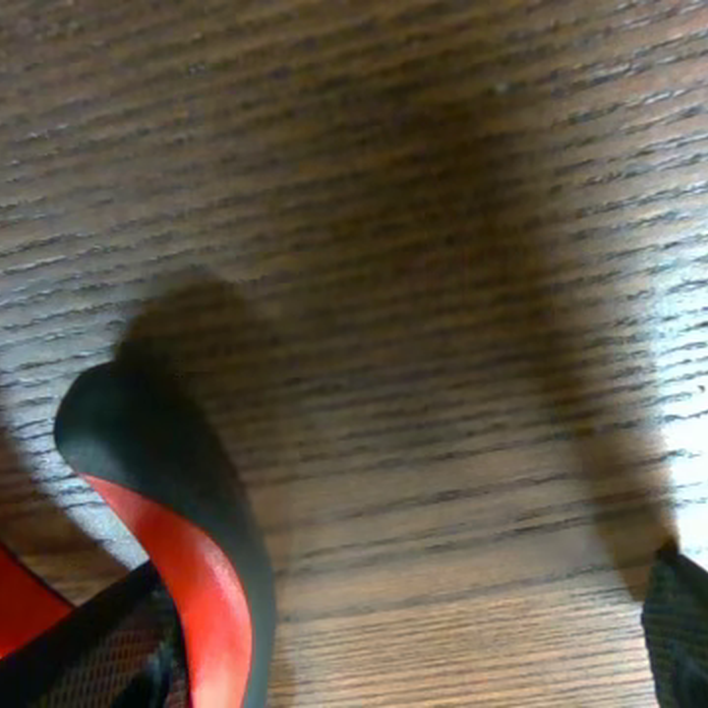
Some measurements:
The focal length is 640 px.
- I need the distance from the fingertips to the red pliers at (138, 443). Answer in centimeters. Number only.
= 4.5
